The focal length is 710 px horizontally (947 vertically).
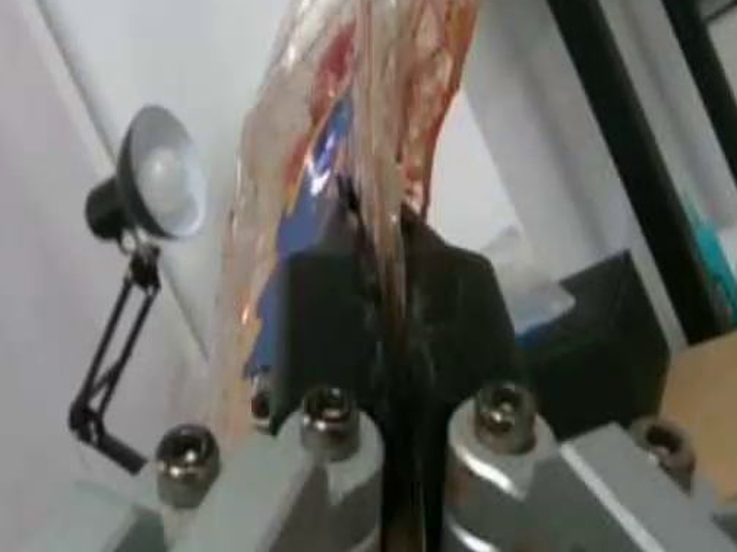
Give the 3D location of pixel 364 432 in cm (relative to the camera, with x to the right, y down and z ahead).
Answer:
(-0.1, 1.6, 9.7)

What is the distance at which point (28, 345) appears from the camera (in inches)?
44.36

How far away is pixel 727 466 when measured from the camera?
584 millimetres

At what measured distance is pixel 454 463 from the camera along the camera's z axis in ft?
0.308

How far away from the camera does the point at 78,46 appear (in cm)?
101.6

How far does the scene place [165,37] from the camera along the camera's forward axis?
0.939m

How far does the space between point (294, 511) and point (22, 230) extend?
1.234m

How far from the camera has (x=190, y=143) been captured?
85.4 cm

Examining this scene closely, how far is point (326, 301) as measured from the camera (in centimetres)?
11.4

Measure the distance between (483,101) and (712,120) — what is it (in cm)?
71.4

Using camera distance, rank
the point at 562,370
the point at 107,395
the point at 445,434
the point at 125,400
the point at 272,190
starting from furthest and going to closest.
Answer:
the point at 125,400, the point at 107,395, the point at 562,370, the point at 272,190, the point at 445,434

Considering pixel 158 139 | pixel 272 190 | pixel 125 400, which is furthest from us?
pixel 125 400

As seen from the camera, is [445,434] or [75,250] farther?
[75,250]

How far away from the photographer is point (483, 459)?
0.092 metres

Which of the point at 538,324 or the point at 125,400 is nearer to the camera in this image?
the point at 538,324

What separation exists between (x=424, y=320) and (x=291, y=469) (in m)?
0.038

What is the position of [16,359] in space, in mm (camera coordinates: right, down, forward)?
(-567, 102, 1107)

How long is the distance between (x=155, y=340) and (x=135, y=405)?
0.092 metres

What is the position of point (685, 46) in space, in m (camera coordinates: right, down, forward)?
(0.558, -0.307, 1.298)

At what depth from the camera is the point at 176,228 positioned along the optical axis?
0.806 metres

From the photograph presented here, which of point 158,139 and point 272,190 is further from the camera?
point 158,139

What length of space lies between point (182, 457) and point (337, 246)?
0.049 metres

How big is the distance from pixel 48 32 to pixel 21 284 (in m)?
0.328
